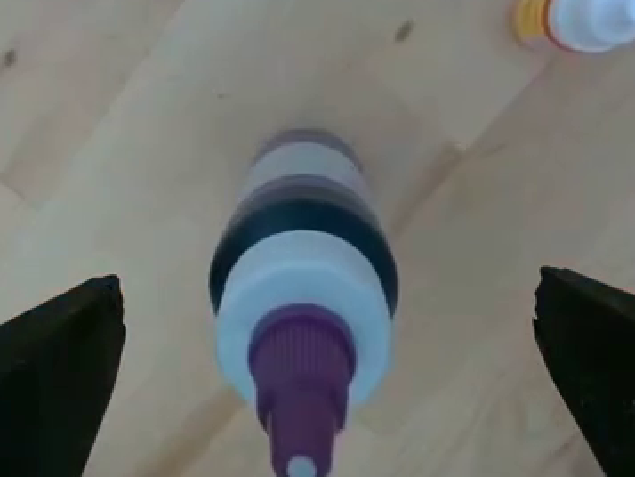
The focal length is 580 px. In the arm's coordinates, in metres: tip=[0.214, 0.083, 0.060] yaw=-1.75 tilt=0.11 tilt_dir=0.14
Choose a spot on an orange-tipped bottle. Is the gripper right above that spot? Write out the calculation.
Orange-tipped bottle: at (582, 13)
Where the gripper would land: (324, 285)
Gap right in the picture ≈ 0.056 m
Gap up in the picture ≈ 0.051 m
Picture right, in the arm's axes = (cos(yaw), sin(yaw)) = (cos(-1.75), sin(-1.75)) = (-0.178, -0.984)
Picture up, in the arm's axes = (-sin(yaw), cos(yaw)) = (0.984, -0.178)
Move = gap right × picture right + gap up × picture up = 0.056 × (-0.178, -0.984) + 0.051 × (0.984, -0.178) = (0.040, -0.064) m
New position = tip + move = (0.214, 0.083) + (0.040, -0.064) = (0.254, 0.019) m
Length of the move = √(0.040² + (-0.064)²) = 0.075 m
Lined up (within 0.02 m)? 0.075 ≥ 0.02, so no
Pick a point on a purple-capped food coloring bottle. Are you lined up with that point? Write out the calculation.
Purple-capped food coloring bottle: at (303, 307)
Where the gripper would land: (324, 285)
Gap right in the picture ≈ -0.005 m
Gap up in the picture ≈ 0.009 m (as if seen from straight overhead; perspective puts the point's pixel below the landing spot)
Picture right, in the arm's axes = (cos(yaw), sin(yaw)) = (cos(-1.75), sin(-1.75)) = (-0.178, -0.984)
Picture up, in the arm's axes = (-sin(yaw), cos(yaw)) = (0.984, -0.178)
Move = gap right × picture right + gap up × picture up = -0.005 × (-0.178, -0.984) + 0.009 × (0.984, -0.178) = (0.010, 0.003) m
New position = tip + move = (0.214, 0.083) + (0.010, 0.003) = (0.224, 0.086) m
Length of the move = √(0.010² + 0.003²) = 0.010 m
Lined up (within 0.02 m)? 0.010 < 0.02, so yes
